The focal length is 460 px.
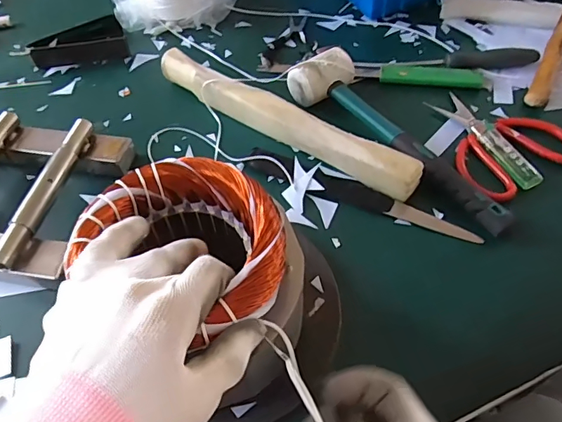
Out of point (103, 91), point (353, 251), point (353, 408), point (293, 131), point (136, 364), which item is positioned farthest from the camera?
point (103, 91)

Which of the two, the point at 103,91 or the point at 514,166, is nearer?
the point at 514,166

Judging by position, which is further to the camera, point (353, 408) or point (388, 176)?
point (388, 176)

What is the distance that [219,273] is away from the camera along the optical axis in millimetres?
244

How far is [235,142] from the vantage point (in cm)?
51.5

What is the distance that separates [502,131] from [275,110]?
24.0 cm

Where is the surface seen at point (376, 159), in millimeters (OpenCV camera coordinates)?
(91, -49, 443)

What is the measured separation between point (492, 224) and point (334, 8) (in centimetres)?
39.6

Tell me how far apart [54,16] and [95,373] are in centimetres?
67.2

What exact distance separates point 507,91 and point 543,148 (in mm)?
97

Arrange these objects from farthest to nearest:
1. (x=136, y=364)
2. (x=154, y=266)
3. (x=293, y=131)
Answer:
1. (x=293, y=131)
2. (x=154, y=266)
3. (x=136, y=364)

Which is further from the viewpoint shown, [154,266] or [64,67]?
[64,67]

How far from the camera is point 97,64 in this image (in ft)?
2.008

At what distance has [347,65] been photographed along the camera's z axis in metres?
0.518

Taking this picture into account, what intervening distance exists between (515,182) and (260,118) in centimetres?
26.4

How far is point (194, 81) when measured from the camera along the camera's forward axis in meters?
0.533

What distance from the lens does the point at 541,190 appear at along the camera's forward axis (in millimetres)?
455

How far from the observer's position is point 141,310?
0.688ft

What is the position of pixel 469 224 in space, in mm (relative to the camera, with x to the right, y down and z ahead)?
(174, 13, 434)

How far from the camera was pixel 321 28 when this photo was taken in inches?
25.11

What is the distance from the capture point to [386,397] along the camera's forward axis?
27.9cm

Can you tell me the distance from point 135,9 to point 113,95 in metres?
0.151

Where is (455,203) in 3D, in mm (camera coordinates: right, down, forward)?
(163, -7, 437)
